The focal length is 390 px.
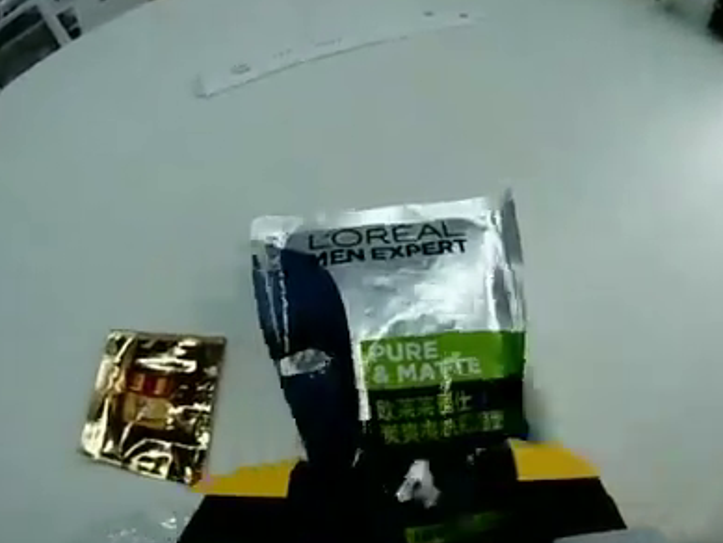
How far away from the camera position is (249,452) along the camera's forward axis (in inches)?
4.92

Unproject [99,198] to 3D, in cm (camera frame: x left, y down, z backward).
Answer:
(17.3, -4.7, -21.4)

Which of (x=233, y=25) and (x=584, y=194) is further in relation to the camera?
(x=233, y=25)

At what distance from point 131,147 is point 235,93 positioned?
87 mm

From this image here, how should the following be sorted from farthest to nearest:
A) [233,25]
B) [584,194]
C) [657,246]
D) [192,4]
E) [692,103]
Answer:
[192,4]
[233,25]
[692,103]
[584,194]
[657,246]

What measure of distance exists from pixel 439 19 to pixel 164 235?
0.319m

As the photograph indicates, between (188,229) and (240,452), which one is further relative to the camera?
(188,229)

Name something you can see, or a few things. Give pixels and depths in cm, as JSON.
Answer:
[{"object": "white strip", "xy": [329, 51], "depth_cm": 28.8}, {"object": "gold sachet", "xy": [153, 404], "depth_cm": 13.7}, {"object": "white table", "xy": [625, 196], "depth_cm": 17.5}]

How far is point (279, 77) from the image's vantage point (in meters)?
0.269

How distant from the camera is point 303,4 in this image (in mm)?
382

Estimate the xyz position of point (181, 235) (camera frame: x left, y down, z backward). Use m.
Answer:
(0.092, -0.018, -0.185)

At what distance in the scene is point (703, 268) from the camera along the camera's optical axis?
0.145m

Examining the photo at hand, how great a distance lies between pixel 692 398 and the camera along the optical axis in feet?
0.367

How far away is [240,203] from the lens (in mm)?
193

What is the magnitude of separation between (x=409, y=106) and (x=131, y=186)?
0.601 ft

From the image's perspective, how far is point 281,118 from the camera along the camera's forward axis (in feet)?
0.769

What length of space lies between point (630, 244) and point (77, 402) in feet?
0.895

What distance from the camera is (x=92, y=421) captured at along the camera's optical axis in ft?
0.439
